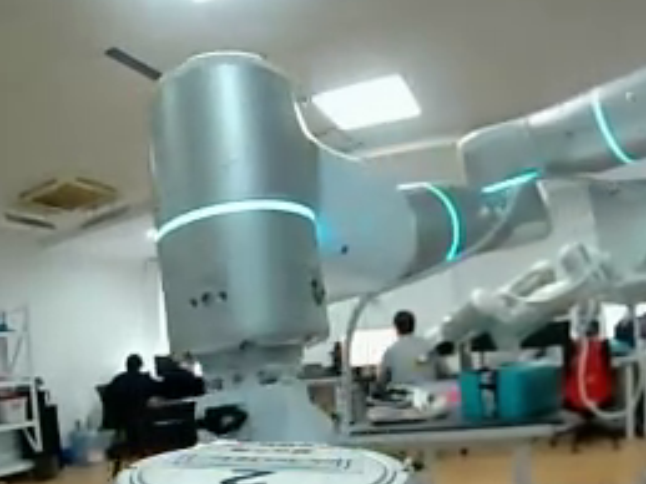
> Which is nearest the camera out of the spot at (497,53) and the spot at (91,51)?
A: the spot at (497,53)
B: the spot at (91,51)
B: the spot at (91,51)
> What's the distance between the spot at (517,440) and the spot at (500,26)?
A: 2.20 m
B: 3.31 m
A: 2.20 m
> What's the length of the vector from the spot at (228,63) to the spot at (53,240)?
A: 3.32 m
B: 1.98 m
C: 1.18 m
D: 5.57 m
D: 5.57 m
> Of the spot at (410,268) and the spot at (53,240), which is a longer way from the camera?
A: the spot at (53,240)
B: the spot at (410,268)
A: the spot at (53,240)
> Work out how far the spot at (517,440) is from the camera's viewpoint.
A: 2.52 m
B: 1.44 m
B: 1.44 m
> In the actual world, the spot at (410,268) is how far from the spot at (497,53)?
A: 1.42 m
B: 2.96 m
B: 2.96 m
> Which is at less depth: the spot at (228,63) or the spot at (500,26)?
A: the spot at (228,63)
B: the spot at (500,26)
A: the spot at (228,63)
